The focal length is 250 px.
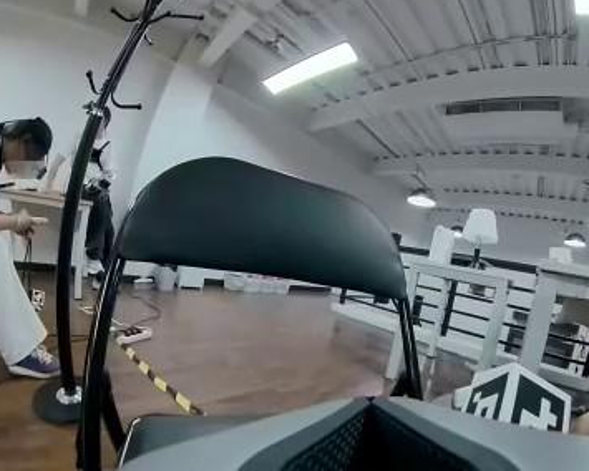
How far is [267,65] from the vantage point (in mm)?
3148

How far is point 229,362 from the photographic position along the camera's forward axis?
4.207 ft

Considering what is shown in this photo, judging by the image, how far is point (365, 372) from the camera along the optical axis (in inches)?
52.47

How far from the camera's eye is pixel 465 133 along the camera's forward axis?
275.3cm

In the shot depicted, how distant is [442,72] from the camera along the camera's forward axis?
2329mm

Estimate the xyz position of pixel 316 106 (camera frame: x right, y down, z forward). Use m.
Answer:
(0.264, -2.024, 3.849)

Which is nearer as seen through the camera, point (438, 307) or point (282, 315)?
point (438, 307)

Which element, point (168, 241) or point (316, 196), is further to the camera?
point (316, 196)

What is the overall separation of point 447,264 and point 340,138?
363.6 centimetres

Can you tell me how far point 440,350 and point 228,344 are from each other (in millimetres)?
1850

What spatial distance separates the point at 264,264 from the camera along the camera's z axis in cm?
35.6

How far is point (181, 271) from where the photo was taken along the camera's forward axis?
2.89 m

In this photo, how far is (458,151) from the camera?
366.8cm

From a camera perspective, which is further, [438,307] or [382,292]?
[438,307]

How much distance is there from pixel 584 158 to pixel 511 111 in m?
1.86

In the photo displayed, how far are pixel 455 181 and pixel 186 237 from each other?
5.35 metres

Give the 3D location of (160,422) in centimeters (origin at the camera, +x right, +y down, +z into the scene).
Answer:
(-19.6, 23.5, 27.7)

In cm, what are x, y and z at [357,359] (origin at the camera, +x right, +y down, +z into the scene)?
(40.3, 84.4, 153.3)

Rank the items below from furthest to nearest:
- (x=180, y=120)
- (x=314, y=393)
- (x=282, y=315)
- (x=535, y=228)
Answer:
(x=535, y=228) > (x=180, y=120) > (x=282, y=315) > (x=314, y=393)

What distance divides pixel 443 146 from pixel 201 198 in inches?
177.59

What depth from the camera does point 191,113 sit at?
2.88m

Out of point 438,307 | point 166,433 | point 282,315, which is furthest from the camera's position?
point 282,315

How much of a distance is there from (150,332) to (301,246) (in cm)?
148.5
